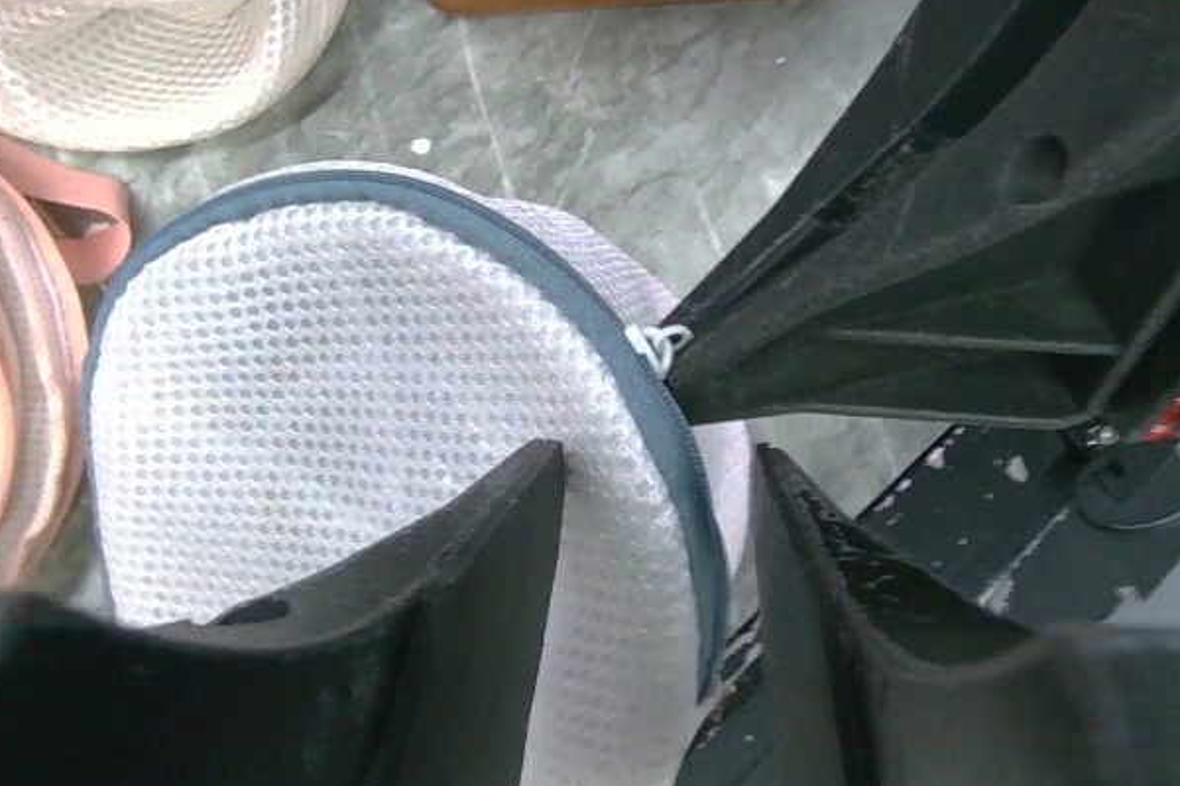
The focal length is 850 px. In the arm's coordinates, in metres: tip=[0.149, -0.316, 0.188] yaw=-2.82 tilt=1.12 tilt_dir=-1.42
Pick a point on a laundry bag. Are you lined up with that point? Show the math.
Laundry bag: pixel (372, 325)
Going straight down, the gripper lands at: (657, 460)
Offset right in the image: about -0.050 m
Offset up in the image: about 0.025 m
Image right, in the arm's axes = (cos(yaw), sin(yaw)) = (cos(-2.82), sin(-2.82)) = (-0.949, -0.316)
Image up, in the arm's axes = (-sin(yaw), cos(yaw)) = (0.316, -0.949)
Move = offset right * image right + offset up * image up = -0.050 * (-0.949, -0.316) + 0.025 * (0.316, -0.949) = (0.055, -0.008) m
New position = tip + move = (0.149, -0.316) + (0.055, -0.008) = (0.204, -0.324) m
Length of the move = sqrt(0.055^2 + (-0.008)^2) = 0.056 m
Lined up (within 0.02 m)? 0.056 >= 0.02, so no
